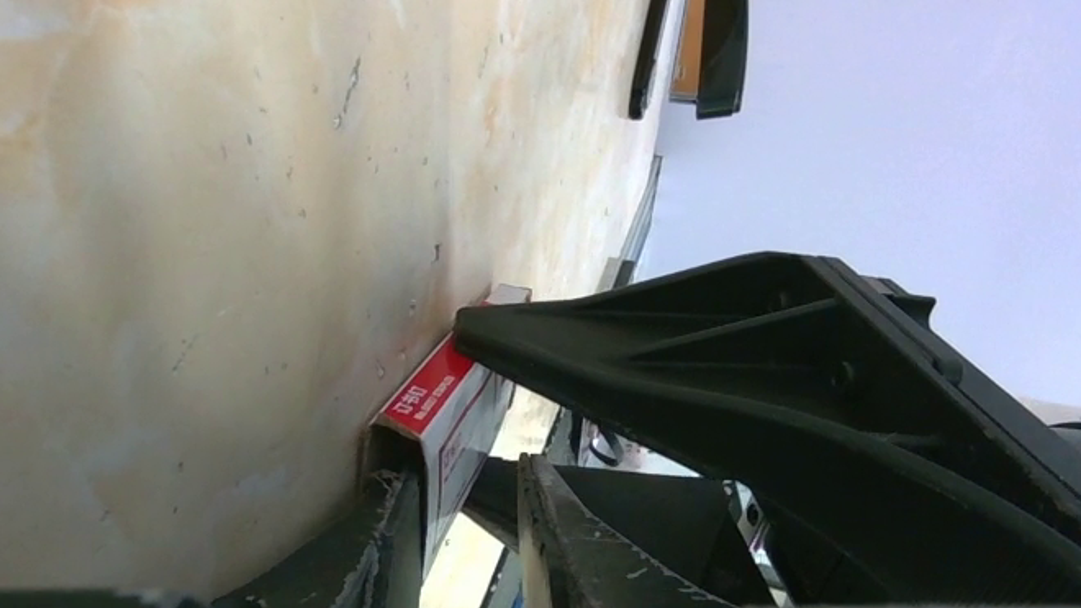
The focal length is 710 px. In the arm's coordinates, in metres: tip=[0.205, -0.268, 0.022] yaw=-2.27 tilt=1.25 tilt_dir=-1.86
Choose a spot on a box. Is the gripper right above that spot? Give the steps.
Box: at (436, 425)
Where the gripper would land: (399, 454)
Error right in the image ≈ -0.007 m (measured in the arm's xy plane; from this camera angle, the point appears right of the landing spot)
Error up in the image ≈ 0.013 m
Image right, in the arm's axes = (cos(yaw), sin(yaw)) = (cos(-2.27), sin(-2.27)) = (-0.644, -0.765)
Image up, in the arm's axes = (-sin(yaw), cos(yaw)) = (0.765, -0.644)
Move = error right × image right + error up × image up = -0.007 × (-0.644, -0.765) + 0.013 × (0.765, -0.644) = (0.014, -0.003) m
Target = tip + move = (0.205, -0.268) + (0.014, -0.003) = (0.219, -0.271) m
Length of the move = √(0.014² + (-0.003)²) = 0.014 m
Lined up (within 0.02 m)? 0.014 < 0.02, so yes
